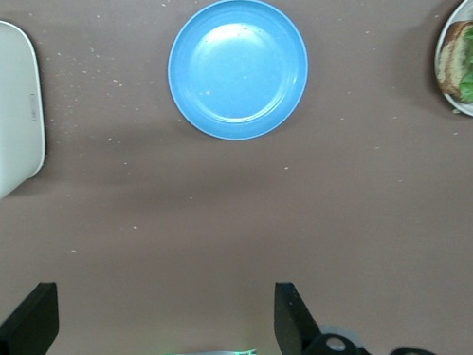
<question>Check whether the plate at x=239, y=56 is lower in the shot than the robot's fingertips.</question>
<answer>Nope.</answer>
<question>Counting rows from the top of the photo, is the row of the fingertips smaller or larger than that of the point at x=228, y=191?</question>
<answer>Larger.</answer>
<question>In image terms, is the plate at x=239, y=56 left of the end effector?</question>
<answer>Nope.</answer>
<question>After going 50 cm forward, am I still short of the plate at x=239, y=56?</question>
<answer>Nope.</answer>
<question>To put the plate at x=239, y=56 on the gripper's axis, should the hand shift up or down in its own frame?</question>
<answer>Up.</answer>
